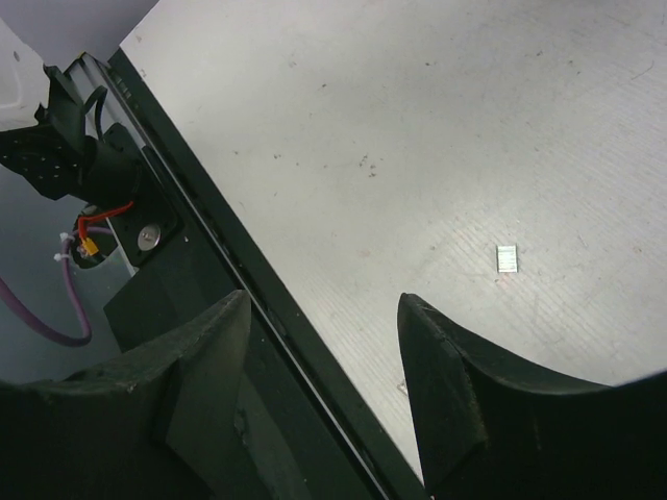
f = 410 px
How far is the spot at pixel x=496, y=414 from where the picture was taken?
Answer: 0.06 metres.
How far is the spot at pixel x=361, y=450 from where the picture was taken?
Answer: 0.28 metres.
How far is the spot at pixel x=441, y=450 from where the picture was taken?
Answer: 0.09 metres.
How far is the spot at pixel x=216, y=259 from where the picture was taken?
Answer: 0.38 metres.
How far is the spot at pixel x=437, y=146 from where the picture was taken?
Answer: 0.32 metres.
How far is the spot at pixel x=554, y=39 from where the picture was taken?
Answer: 0.30 metres.
